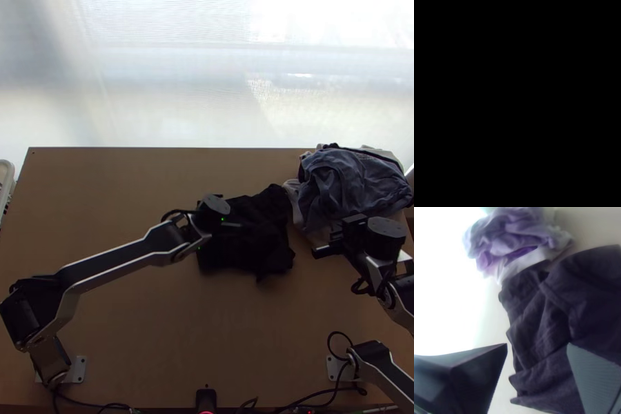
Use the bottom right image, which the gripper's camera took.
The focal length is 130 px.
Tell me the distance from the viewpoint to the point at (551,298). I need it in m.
It's about 0.171m away.
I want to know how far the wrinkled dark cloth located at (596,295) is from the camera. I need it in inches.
Close to 5.8in.
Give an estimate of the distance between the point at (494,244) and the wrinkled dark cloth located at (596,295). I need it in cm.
approx 21.0cm
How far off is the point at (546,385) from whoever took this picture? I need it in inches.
About 6.8in.
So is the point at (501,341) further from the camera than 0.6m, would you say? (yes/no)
no
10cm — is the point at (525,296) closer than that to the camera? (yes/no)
no
